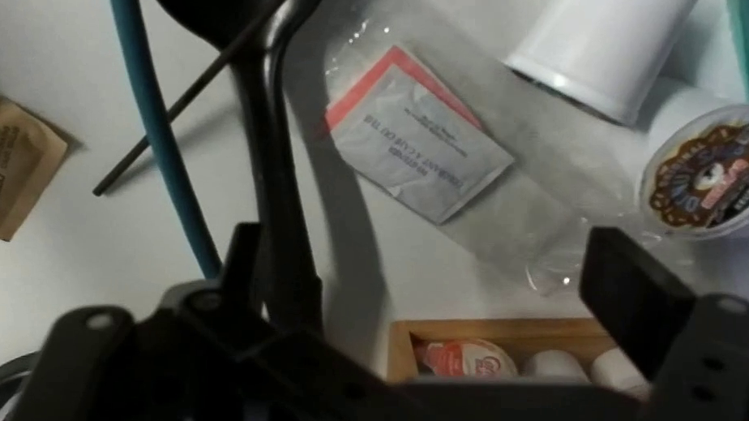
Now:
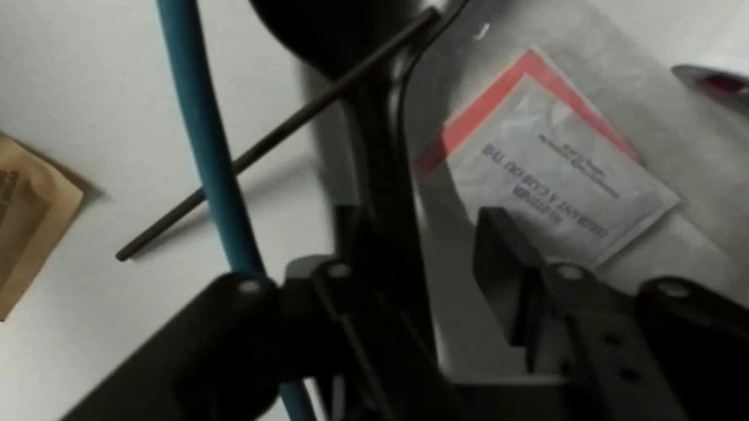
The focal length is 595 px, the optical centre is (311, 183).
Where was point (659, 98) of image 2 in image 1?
[495, 83]
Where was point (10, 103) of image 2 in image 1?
[11, 76]
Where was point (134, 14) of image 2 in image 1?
[102, 13]
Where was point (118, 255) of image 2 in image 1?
[94, 191]
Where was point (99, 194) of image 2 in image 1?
[79, 145]
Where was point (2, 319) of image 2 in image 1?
[7, 239]
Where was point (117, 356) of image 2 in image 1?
[96, 270]
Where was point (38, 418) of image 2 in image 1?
[35, 318]
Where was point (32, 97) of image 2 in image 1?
[28, 72]
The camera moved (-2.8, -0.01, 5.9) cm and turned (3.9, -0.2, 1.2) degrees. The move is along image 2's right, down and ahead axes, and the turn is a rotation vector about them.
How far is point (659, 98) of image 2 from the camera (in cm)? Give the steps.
In image 1: (495, 83)
Lens distortion: small
Corrected for the turn = (495, 83) rotated by (-3.9, 0.2, -1.2) degrees = (494, 120)
Parallax in x = 494 - 659 = -165 px
Pixels from centre = 494 - 311 = 183 px
Depth = (focal length * move right - pixels from centre * move ahead) / parallax = (595 * (-2.8) - 183 * 5.9) / (-165) = (-1666 - 1079.7) / (-165) = -2745.7 / (-165) = 16.6 cm
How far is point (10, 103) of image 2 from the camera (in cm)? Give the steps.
In image 1: (11, 76)
Lens distortion: small
Corrected for the turn = (11, 76) rotated by (-3.9, 0.2, -1.2) degrees = (15, 124)
Parallax in y = 124 - 103 = 21 px
Pixels from centre = 124 - 183 = -59 px
Depth = (focal length * move down - pixels from centre * move ahead) / parallax = (595 * (-0.01) - (-59) * 5.9) / 21 = (-5.95 - (-348.1)) / 21 = 342.15 / 21 = 16.3 cm
